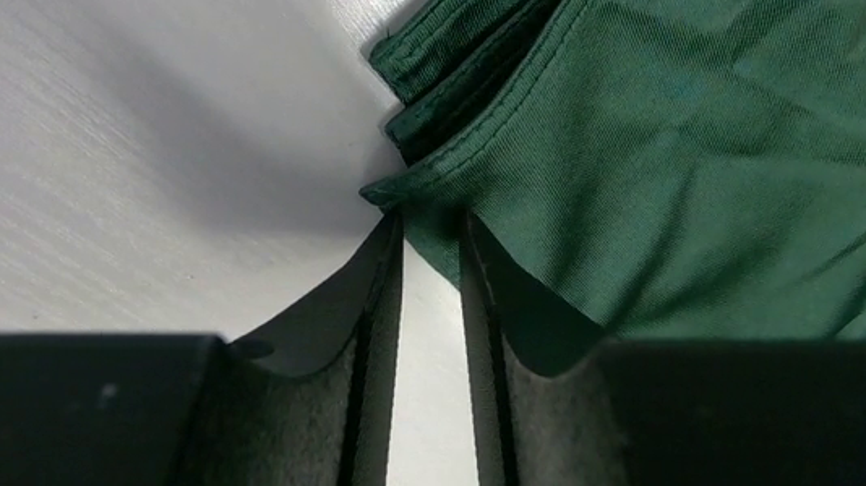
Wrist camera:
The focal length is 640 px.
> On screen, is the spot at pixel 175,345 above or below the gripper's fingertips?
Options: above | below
below
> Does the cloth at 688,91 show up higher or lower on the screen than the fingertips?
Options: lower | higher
higher
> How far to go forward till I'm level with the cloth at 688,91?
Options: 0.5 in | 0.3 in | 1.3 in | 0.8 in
1.3 in
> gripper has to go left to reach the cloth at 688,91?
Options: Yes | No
No
